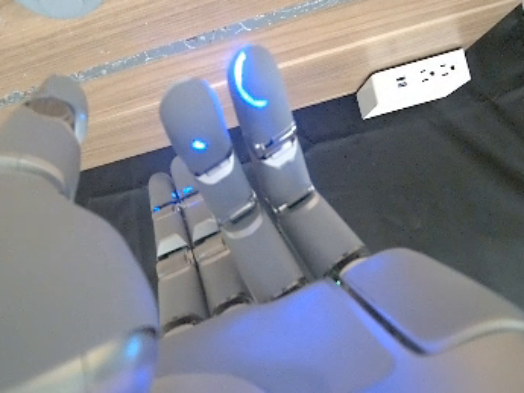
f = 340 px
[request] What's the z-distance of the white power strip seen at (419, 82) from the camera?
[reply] 50.4 centimetres
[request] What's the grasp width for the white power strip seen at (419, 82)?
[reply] 6.5 centimetres
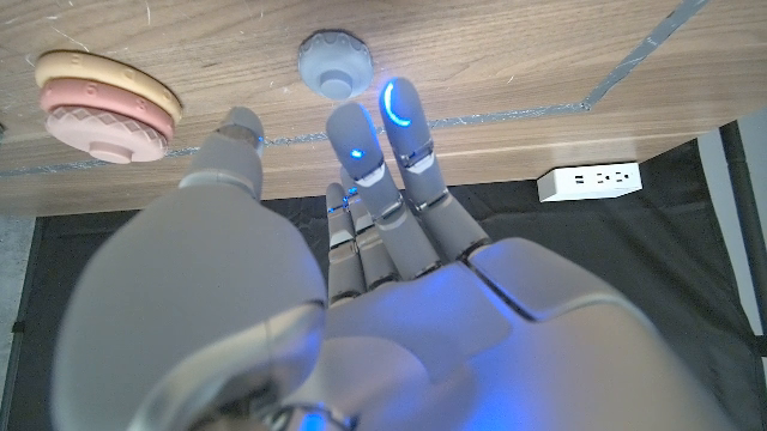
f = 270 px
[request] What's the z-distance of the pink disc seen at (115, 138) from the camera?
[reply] 22.0 centimetres
